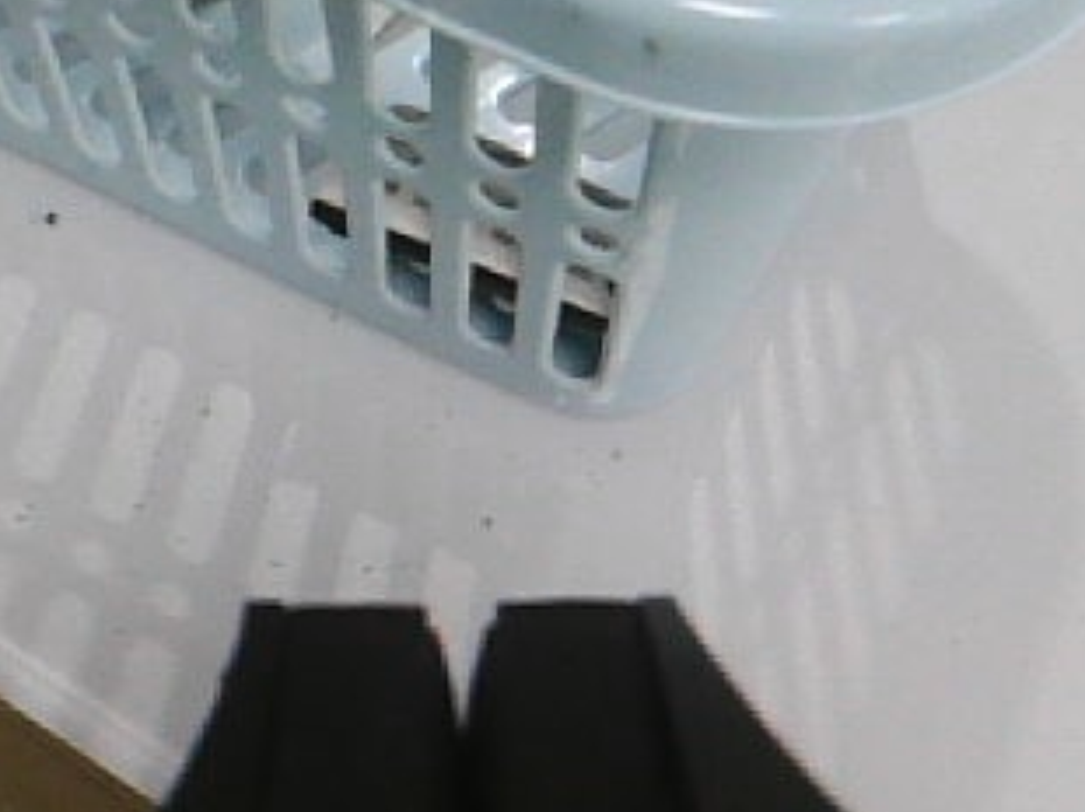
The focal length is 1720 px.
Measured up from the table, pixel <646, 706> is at 24.9cm.
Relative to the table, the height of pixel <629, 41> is 18.1cm.
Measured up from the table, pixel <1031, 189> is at 0.0cm.
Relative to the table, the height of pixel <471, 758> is 24.8cm.
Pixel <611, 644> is 24.4cm above the table.
